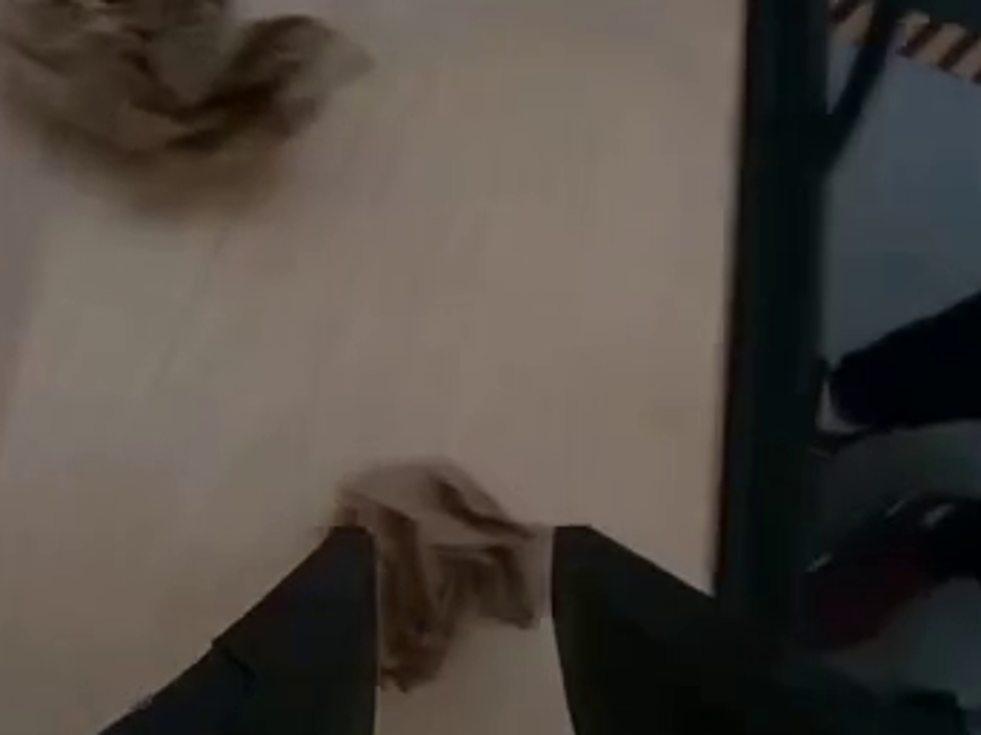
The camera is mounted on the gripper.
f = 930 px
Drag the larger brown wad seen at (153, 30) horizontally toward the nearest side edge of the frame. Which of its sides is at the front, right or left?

left

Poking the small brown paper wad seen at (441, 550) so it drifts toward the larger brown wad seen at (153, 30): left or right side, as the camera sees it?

right

